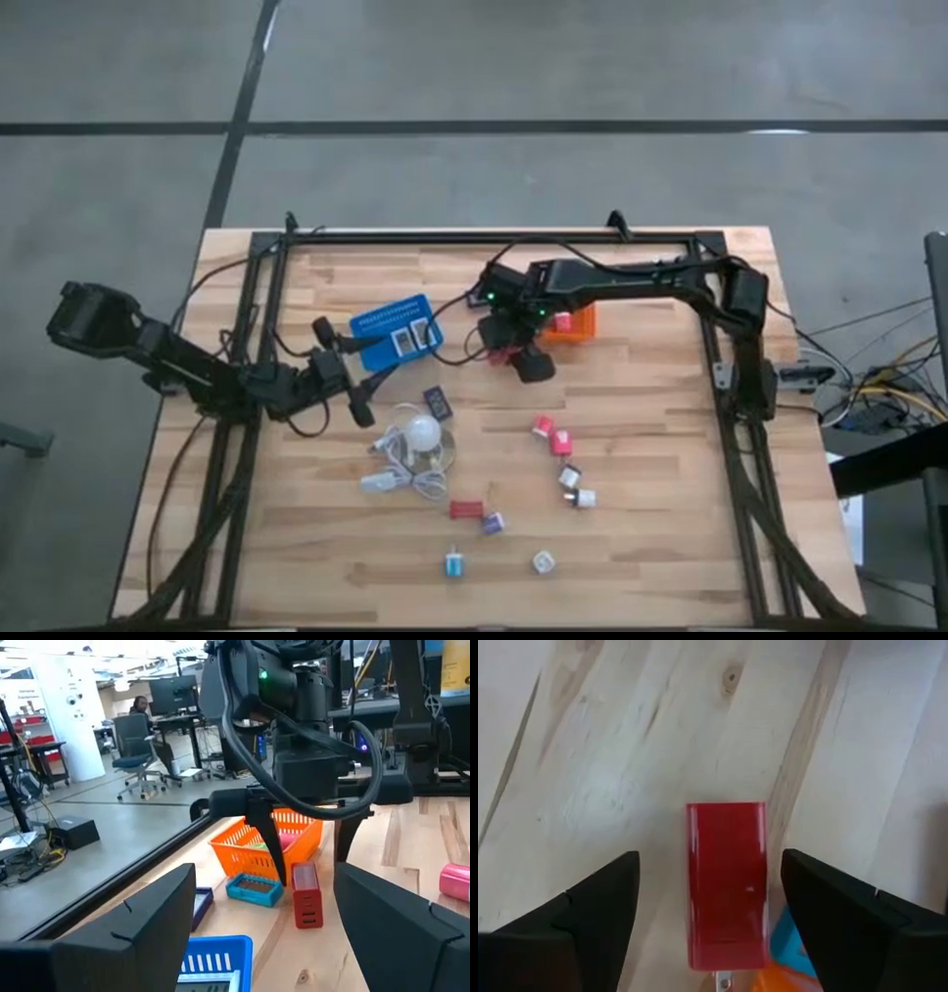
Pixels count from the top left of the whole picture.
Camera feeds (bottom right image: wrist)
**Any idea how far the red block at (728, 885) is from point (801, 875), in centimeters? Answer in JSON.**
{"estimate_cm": 2.5}

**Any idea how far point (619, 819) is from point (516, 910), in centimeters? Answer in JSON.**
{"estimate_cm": 6.7}

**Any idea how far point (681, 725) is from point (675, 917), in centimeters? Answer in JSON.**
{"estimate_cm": 9.4}

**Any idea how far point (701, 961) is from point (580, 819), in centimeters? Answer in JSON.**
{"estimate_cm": 8.8}

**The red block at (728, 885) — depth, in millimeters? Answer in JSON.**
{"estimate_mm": 106}

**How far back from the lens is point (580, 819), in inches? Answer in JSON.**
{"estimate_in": 5.9}

